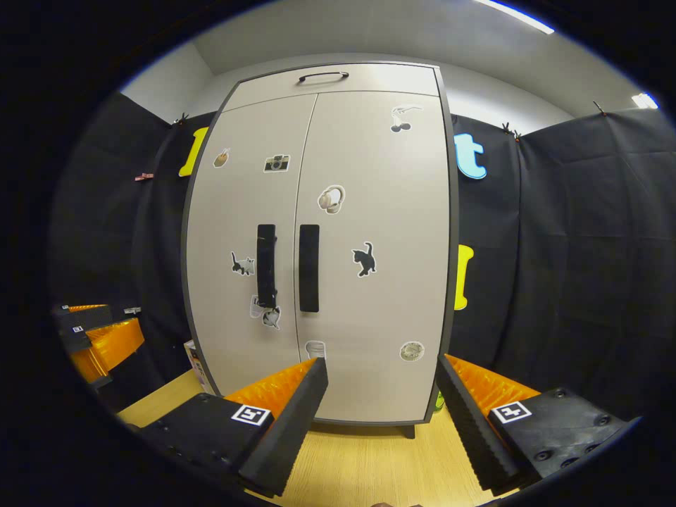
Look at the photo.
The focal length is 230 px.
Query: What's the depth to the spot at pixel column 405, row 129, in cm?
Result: 32.9 centimeters
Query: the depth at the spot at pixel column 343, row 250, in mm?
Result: 351 millimeters
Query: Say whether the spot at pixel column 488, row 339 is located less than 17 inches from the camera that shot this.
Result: no
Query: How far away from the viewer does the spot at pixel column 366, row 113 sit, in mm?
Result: 342 millimeters
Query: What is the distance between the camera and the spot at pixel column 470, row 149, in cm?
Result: 80.7 centimeters
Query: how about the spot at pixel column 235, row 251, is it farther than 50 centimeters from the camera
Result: no
